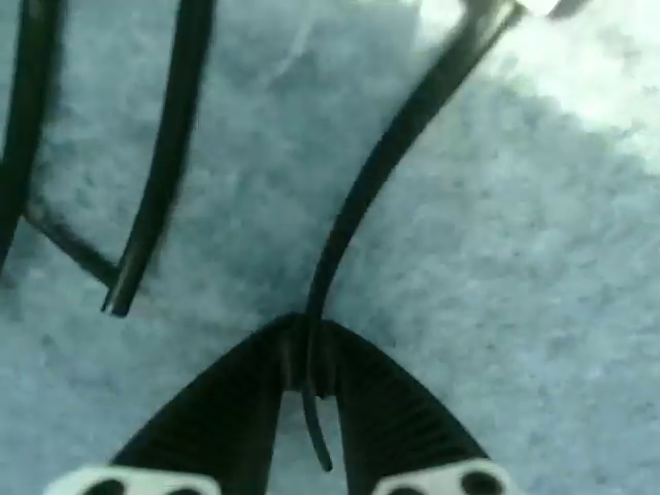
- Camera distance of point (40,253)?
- 107 mm
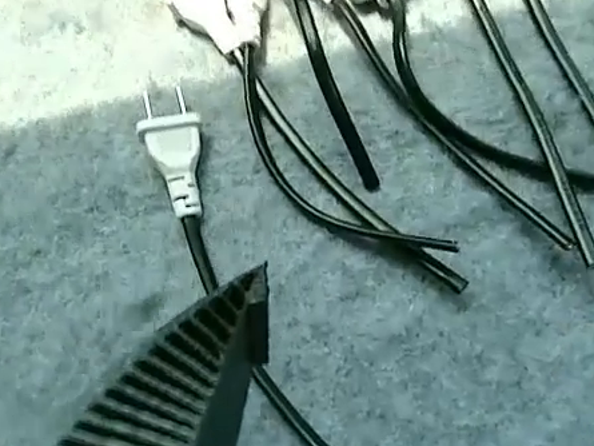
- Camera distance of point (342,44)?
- 233 mm
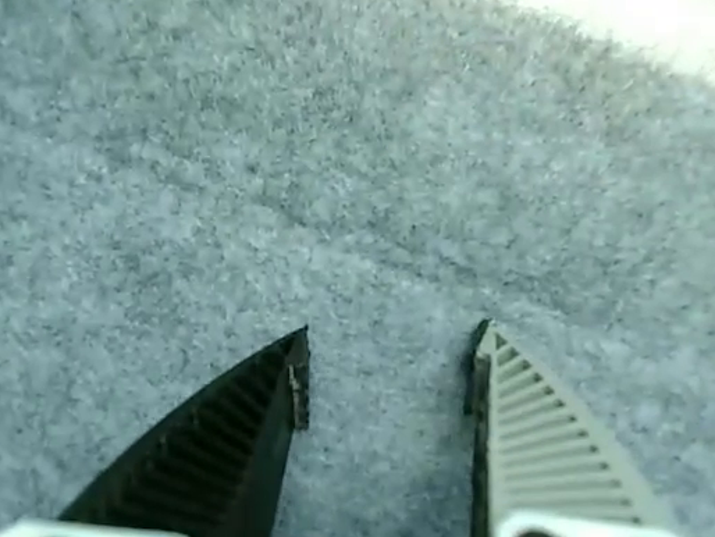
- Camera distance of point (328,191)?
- 121 mm
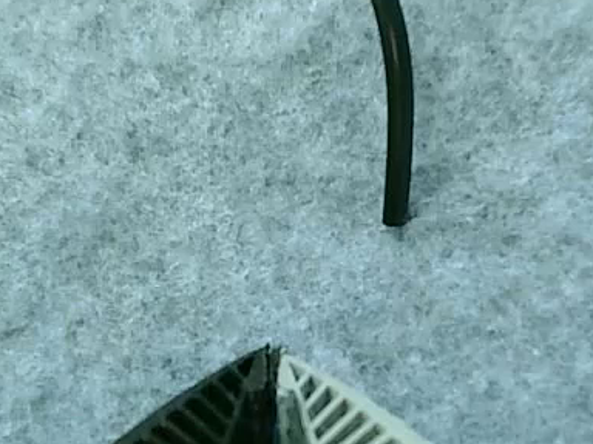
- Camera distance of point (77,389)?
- 135 mm
